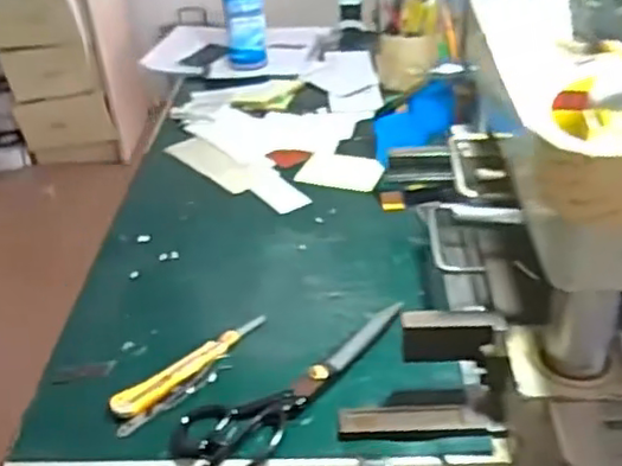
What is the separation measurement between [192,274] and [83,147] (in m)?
2.116

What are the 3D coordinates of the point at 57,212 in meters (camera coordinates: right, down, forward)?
(-0.868, -0.067, 2.549)

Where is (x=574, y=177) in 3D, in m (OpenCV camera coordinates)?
(0.148, -0.031, 0.415)

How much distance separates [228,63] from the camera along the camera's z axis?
1230 mm

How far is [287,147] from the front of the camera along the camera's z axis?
1.000 meters

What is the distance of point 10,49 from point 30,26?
118 mm

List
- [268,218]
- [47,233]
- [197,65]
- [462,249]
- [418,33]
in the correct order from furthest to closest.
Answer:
[47,233]
[197,65]
[418,33]
[268,218]
[462,249]

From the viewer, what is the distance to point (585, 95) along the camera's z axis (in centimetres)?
45.2

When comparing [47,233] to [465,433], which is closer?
[465,433]

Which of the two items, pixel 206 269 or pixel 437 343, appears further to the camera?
pixel 206 269

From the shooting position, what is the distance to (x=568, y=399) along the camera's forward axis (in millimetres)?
516

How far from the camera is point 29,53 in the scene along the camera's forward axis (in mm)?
2613

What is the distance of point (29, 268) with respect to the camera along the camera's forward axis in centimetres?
237.0

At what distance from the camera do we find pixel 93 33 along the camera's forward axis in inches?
100.79

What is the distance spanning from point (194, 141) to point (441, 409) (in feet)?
1.866

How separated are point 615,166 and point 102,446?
1.450 ft

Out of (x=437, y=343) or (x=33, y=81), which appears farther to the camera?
(x=33, y=81)

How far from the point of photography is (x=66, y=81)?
104.37 inches

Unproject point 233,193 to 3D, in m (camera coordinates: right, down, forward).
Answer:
(-0.094, -0.047, 0.909)

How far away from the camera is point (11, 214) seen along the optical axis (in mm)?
2574

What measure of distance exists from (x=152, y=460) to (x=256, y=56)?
0.791m

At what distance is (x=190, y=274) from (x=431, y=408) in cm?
30.8

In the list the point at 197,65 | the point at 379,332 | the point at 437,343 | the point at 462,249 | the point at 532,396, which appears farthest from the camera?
the point at 197,65
